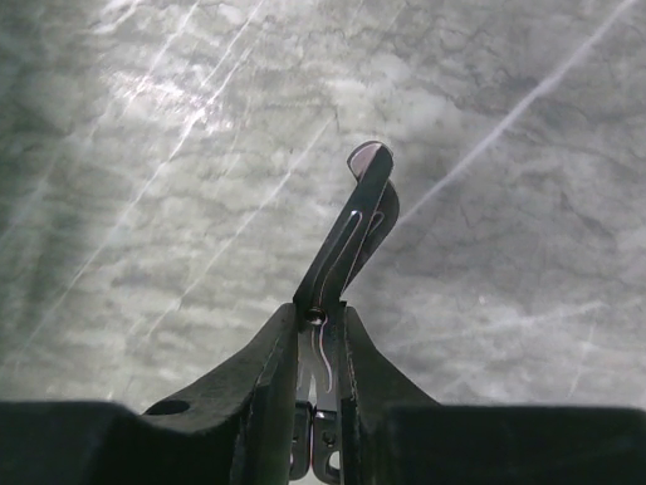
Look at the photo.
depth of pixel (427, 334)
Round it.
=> Roughly 20 centimetres from the viewpoint.
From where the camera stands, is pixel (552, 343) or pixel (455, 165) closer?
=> Should be pixel (455, 165).
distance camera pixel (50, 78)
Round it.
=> It's about 16 centimetres away.
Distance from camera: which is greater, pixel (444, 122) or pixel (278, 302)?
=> Pixel (278, 302) is the more distant one.
